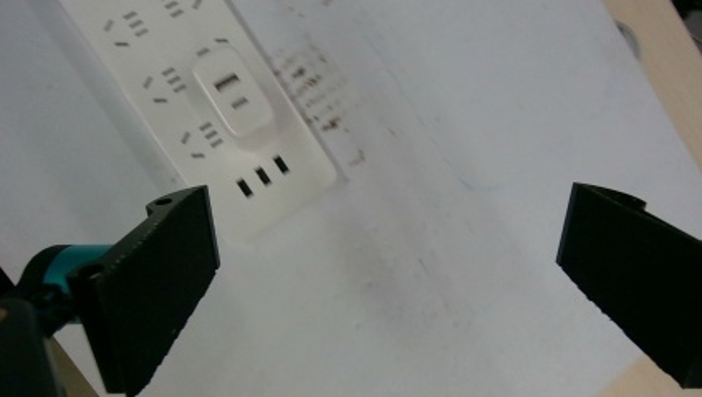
range to the strip at pixel (156, 91) = 22.6 centimeters
charger position in the image = (230, 100)
the spot at pixel (651, 129) z distance from camera = 31.6 centimeters
